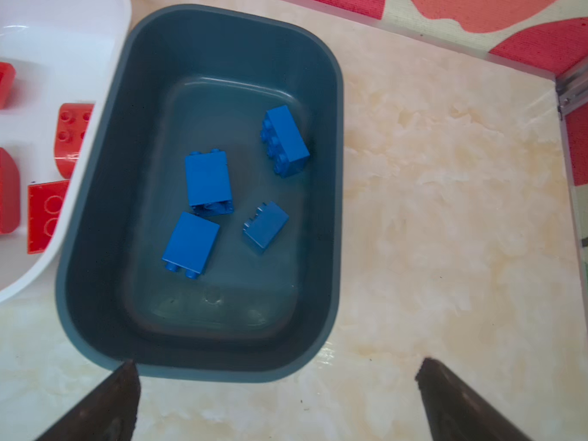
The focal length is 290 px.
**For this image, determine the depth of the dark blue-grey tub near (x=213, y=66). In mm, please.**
268 mm

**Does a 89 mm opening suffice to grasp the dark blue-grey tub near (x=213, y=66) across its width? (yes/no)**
No

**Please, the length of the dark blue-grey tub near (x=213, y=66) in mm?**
242 mm

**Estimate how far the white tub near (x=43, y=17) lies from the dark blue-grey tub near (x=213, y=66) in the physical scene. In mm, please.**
157 mm

